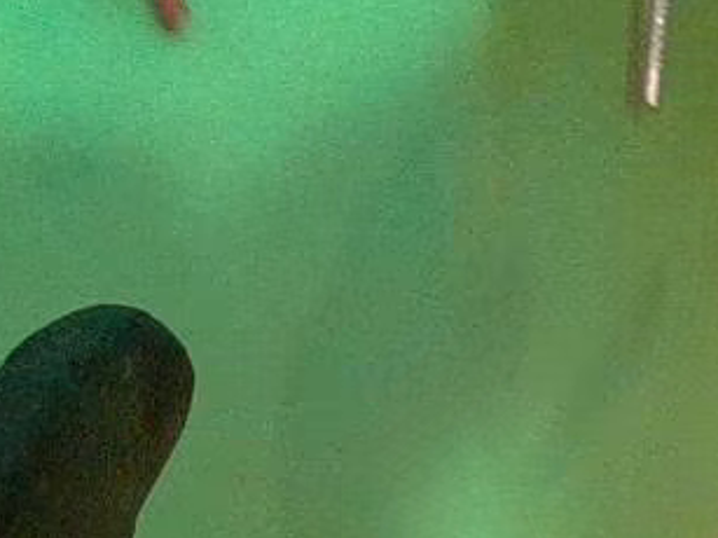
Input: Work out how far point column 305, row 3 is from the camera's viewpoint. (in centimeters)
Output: 20.6
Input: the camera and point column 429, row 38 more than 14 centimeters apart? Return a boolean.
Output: true
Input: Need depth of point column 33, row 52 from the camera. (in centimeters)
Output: 19.4
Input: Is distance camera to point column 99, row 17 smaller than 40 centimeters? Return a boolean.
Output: true
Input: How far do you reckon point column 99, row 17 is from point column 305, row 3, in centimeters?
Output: 4.3
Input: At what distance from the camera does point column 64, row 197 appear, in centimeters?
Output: 21.1
